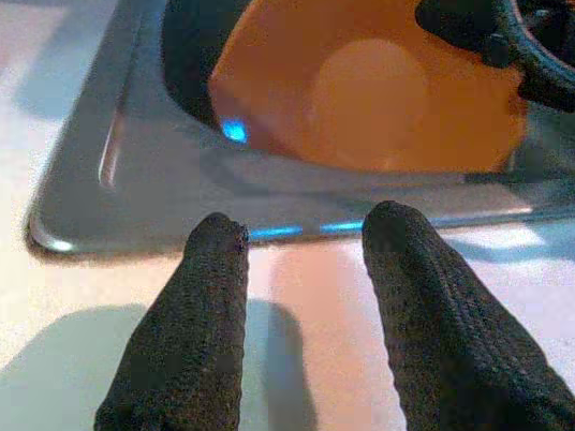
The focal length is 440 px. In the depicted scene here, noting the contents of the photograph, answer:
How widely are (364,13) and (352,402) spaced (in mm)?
224

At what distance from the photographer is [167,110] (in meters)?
0.20

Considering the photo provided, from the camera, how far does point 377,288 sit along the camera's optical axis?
95 millimetres

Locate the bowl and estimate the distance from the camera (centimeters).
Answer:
[374,78], 27.1 centimeters

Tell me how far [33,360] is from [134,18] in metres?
0.24

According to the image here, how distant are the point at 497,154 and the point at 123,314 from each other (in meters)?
0.21

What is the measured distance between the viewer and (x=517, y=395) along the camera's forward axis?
0.183 ft

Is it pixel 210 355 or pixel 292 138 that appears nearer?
pixel 210 355

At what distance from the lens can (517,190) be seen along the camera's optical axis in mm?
176

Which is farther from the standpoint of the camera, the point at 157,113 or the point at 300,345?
the point at 157,113

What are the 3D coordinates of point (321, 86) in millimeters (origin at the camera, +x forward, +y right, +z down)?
(284, 22, -85)

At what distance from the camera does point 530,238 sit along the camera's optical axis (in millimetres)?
160

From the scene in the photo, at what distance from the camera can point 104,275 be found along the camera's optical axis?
129mm

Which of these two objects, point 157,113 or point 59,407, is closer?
point 59,407

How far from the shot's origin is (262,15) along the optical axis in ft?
0.88

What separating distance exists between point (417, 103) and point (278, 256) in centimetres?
17.1

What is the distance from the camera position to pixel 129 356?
63 mm

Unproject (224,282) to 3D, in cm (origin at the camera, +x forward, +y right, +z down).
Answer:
(7.5, -1.1, 1.2)
